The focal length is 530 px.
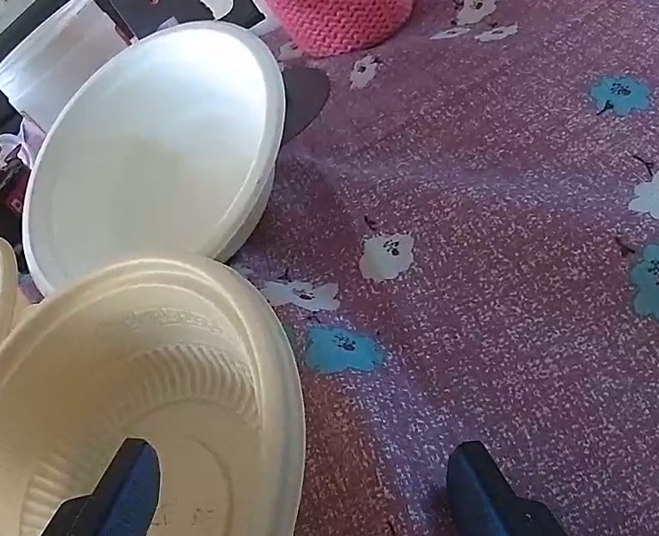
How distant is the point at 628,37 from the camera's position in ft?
0.597

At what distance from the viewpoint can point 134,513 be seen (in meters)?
0.093

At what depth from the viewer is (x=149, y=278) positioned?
0.512ft

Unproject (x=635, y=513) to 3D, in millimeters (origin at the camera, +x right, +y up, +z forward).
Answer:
(72, -55, 98)

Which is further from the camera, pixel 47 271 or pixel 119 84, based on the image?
pixel 119 84

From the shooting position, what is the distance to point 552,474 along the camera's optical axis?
0.114m

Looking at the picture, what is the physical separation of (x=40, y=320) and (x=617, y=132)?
21.4 cm

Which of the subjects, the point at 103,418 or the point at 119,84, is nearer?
the point at 103,418

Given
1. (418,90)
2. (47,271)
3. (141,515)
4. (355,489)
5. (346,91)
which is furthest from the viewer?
(346,91)

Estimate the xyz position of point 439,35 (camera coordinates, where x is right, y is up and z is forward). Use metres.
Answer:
(0.057, 0.119, 0.249)

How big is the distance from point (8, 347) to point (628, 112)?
240 mm

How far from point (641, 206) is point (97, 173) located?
22.2 cm

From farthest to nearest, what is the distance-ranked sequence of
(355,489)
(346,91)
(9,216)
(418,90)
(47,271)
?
(9,216)
(346,91)
(418,90)
(47,271)
(355,489)

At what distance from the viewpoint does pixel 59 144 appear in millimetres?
226

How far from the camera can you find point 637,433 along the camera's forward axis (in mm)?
110

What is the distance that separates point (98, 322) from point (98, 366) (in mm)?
18

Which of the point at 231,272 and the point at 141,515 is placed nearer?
the point at 141,515

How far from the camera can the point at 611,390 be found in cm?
12.0

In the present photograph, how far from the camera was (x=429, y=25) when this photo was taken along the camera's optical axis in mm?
261

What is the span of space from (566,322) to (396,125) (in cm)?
11.4

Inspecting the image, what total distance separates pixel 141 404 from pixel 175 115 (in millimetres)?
128

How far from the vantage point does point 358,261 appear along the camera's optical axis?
0.180 m

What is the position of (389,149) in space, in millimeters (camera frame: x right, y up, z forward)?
(24, 47, 207)
